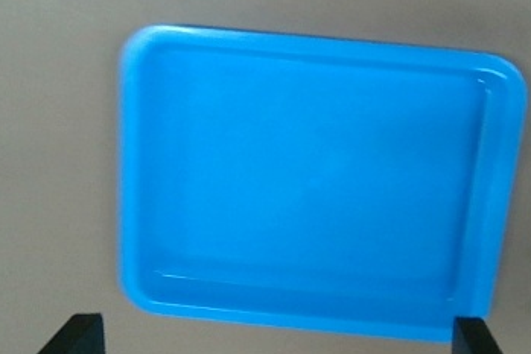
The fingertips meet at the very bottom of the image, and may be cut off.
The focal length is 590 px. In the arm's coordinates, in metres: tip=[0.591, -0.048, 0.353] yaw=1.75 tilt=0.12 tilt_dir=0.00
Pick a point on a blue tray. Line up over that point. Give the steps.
Blue tray: at (315, 184)
Going straight down, the gripper lands at: (312, 112)
Offset right in the image ≈ 0.002 m
Offset up in the image ≈ -0.066 m
Image right, in the arm's axes = (cos(yaw), sin(yaw)) = (cos(1.75), sin(1.75)) = (-0.178, 0.984)
Image up, in the arm's axes = (-sin(yaw), cos(yaw)) = (-0.984, -0.178)
Move = offset right × image right + offset up × image up = 0.002 × (-0.178, 0.984) + (-0.066) × (-0.984, -0.178) = (0.065, 0.014) m
Target = tip + move = (0.591, -0.048) + (0.065, 0.014) = (0.656, -0.034) m
Length of the move = √(0.065² + 0.014²) = 0.066 m
Already lined up (within 0.02 m)? 0.066 ≥ 0.02, so no
